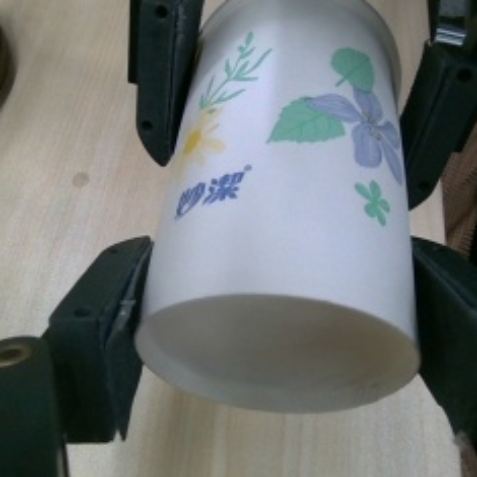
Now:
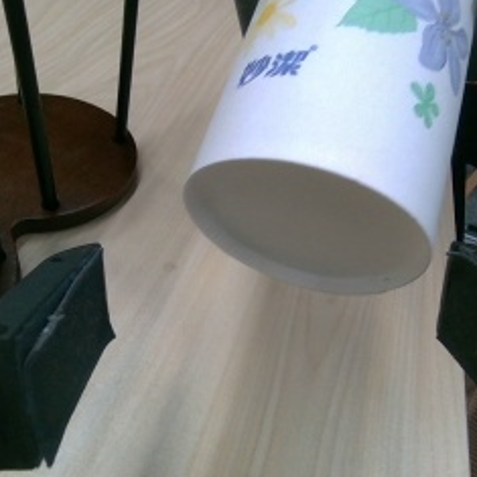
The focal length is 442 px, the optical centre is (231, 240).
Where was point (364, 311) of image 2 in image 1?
hidden
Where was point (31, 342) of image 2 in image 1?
on the gripper
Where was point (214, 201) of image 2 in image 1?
moved
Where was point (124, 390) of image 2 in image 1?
hidden
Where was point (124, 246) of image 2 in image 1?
[18, 163]
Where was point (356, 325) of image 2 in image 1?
hidden
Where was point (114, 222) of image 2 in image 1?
out of view
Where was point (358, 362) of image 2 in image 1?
hidden
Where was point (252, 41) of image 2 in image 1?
moved
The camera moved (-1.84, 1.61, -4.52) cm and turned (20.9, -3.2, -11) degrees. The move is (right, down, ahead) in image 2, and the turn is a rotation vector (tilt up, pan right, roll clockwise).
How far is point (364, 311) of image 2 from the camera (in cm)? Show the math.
Match in image 1: hidden, so can't triangulate
Estimated depth ≈ 22.3 cm
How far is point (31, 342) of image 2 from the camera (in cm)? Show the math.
Match in image 1: it moves with the camera, so can't triangulate
Estimated depth ≈ 6.7 cm
